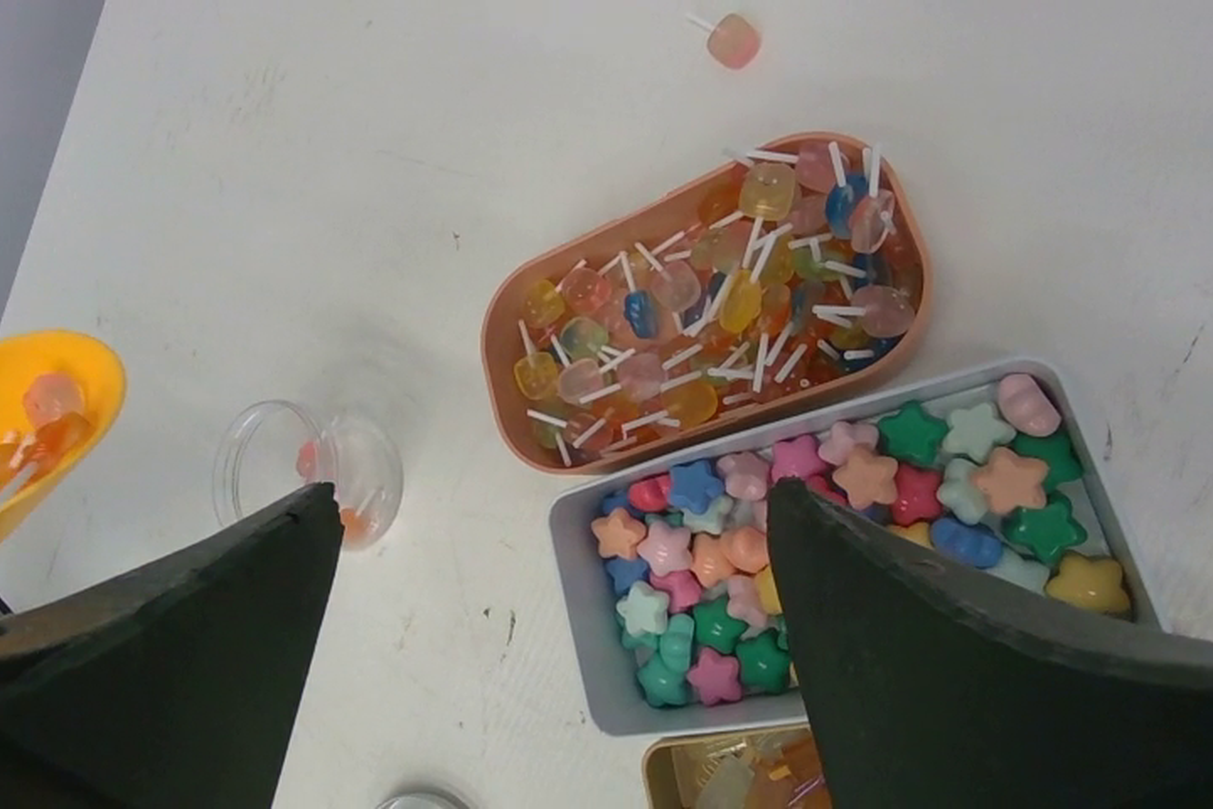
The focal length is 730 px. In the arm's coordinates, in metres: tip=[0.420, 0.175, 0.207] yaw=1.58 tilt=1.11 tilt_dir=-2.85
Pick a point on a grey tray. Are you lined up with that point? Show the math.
Grey tray: pixel (583, 649)
Where the gripper would land if lowered straight down: (768, 513)
Gap right in the image ~ -0.062 m
Gap up in the image ~ -0.053 m
Image right, in the arm's axes = (cos(yaw), sin(yaw)) = (cos(1.58), sin(1.58)) = (-0.009, 1.000)
Image up, in the arm's axes = (-sin(yaw), cos(yaw)) = (-1.000, -0.009)
Move = gap right * image right + gap up * image up = -0.062 * (-0.009, 1.000) + (-0.053) * (-1.000, -0.009) = (0.054, -0.062) m
Target = tip + move = (0.420, 0.175) + (0.054, -0.062) = (0.474, 0.113) m
Length of the move = sqrt(0.054**2 + (-0.062)**2) = 0.082 m
Lined up (within 0.02 m)? 0.082 >= 0.02, so no
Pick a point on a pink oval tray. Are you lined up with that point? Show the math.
Pink oval tray: pixel (518, 380)
Where the gripper would land if lowered straight down: (768, 513)
Gap right in the image ~ -0.109 m
Gap up in the image ~ 0.065 m
Image right, in the arm's axes = (cos(yaw), sin(yaw)) = (cos(1.58), sin(1.58)) = (-0.009, 1.000)
Image up, in the arm's axes = (-sin(yaw), cos(yaw)) = (-1.000, -0.009)
Move = gap right * image right + gap up * image up = -0.109 * (-0.009, 1.000) + 0.065 * (-1.000, -0.009) = (-0.064, -0.110) m
Target = tip + move = (0.420, 0.175) + (-0.064, -0.110) = (0.356, 0.065) m
Length of the move = sqrt((-0.064)**2 + (-0.110)**2) = 0.127 m
Lined up (within 0.02 m)? 0.127 >= 0.02, so no
